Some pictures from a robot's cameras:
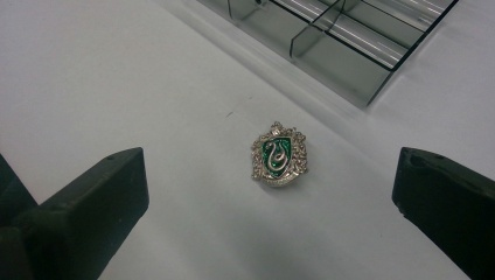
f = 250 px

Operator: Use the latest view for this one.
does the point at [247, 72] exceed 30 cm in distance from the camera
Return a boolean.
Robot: false
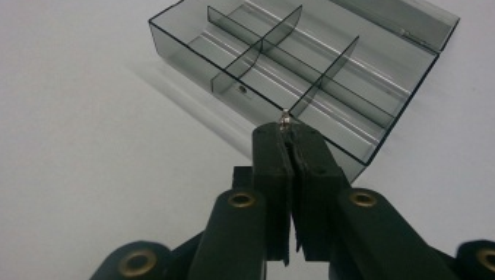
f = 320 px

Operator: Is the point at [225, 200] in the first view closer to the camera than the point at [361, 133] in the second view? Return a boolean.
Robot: true
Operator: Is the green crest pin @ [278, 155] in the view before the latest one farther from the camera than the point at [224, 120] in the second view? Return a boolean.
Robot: false
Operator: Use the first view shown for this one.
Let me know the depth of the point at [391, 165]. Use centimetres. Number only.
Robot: 15.1
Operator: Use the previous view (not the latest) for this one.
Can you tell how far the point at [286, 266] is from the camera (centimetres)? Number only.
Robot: 13.1
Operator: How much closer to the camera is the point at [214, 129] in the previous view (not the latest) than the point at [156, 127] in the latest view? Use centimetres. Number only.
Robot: 7.1
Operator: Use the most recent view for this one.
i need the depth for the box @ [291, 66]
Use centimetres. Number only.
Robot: 27.2
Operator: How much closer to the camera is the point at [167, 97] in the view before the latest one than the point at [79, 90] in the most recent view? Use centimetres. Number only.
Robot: 7.1
